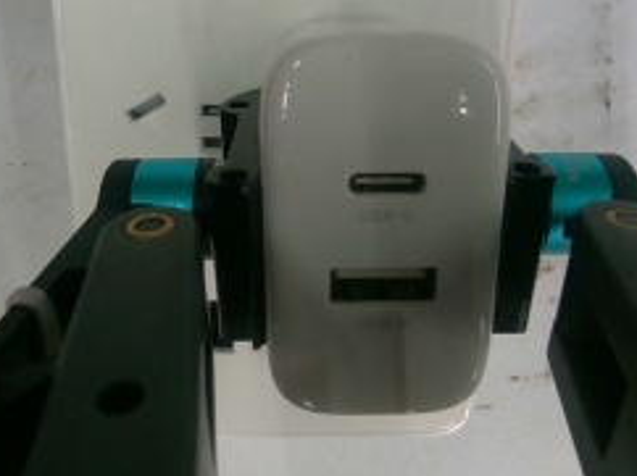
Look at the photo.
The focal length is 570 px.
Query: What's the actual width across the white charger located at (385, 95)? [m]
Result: 0.031 metres
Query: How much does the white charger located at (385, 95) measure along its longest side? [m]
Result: 0.054 metres
